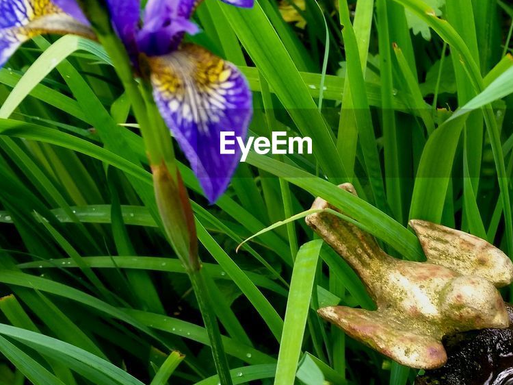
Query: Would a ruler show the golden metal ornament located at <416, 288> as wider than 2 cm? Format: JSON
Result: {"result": true}
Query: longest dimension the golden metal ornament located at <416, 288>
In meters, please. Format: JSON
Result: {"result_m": 0.081}
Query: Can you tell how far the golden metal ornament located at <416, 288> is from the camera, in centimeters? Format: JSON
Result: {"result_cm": 33.3}
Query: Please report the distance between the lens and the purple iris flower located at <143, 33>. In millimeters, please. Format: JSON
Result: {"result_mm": 229}
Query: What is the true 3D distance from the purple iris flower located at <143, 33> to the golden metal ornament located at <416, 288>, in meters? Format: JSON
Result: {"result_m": 0.156}
